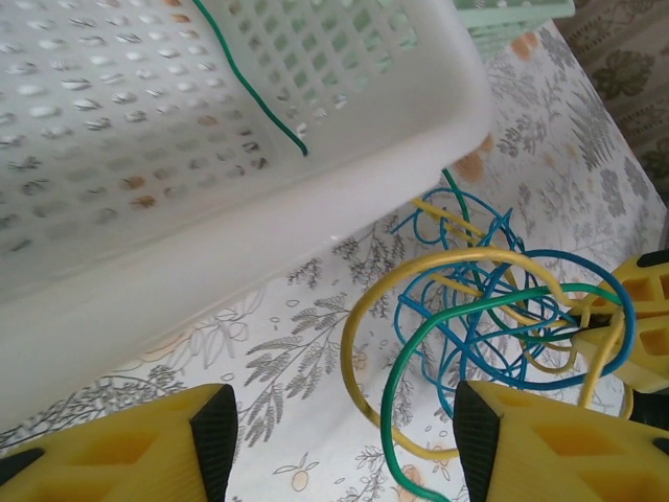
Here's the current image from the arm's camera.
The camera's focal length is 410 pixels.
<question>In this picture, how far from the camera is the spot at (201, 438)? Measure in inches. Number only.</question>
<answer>2.9</answer>
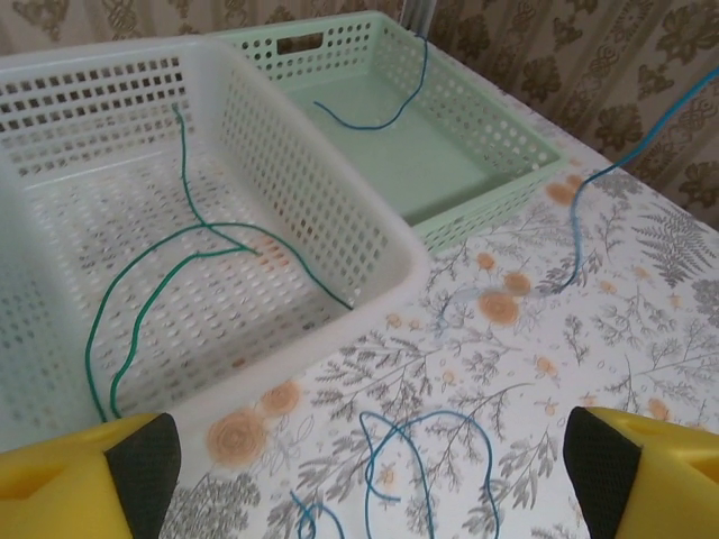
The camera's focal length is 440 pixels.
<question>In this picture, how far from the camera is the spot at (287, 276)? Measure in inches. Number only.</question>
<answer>15.4</answer>
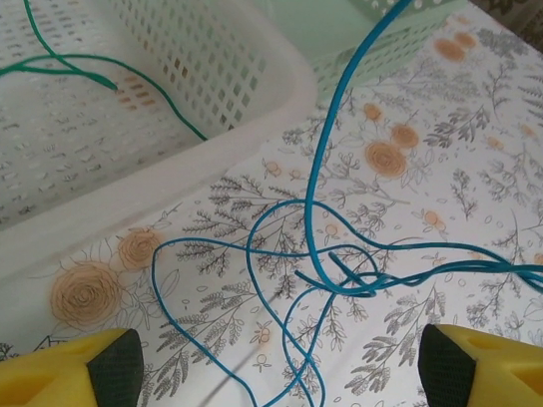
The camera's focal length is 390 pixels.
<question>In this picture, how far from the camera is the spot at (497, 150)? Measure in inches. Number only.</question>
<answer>15.4</answer>
